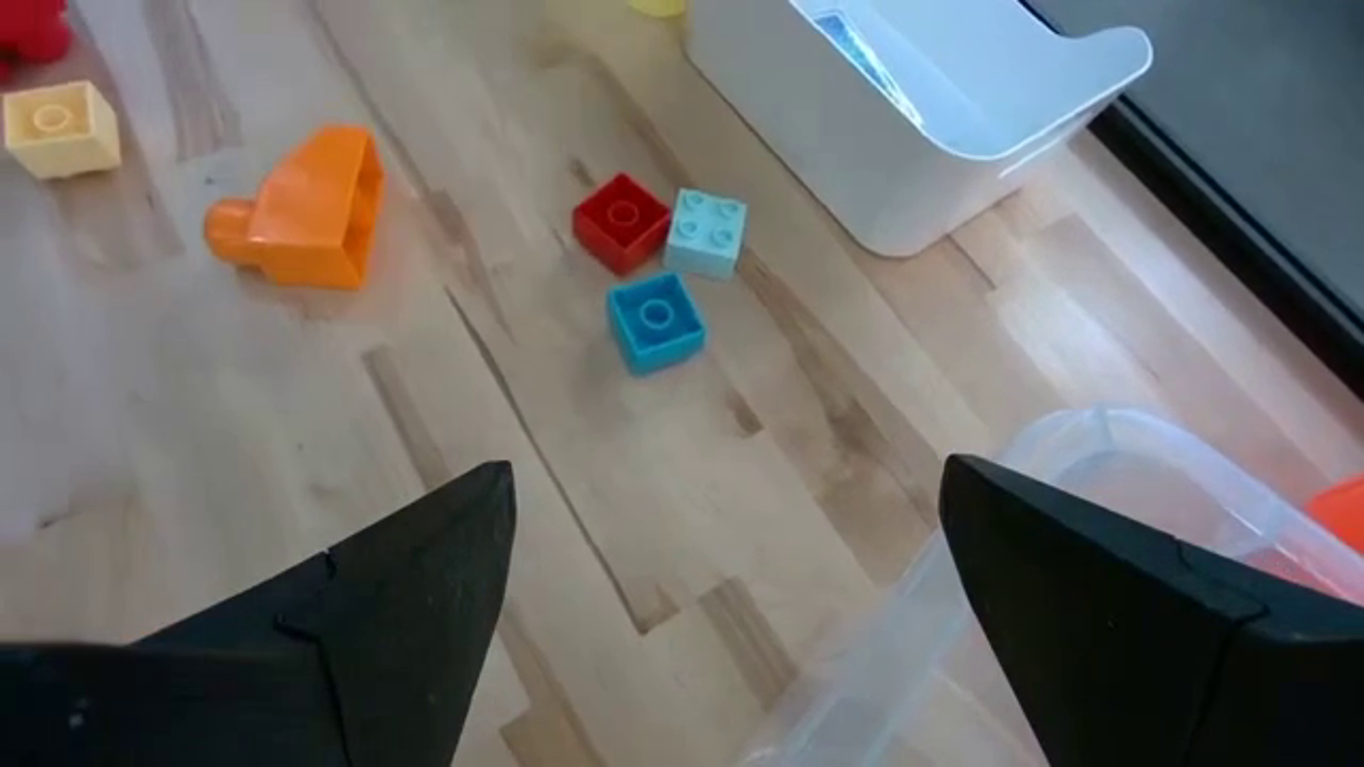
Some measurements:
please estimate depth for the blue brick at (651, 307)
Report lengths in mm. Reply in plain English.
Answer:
From the lens, the blue brick at (651, 307) is about 287mm away.
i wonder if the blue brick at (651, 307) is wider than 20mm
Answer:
yes
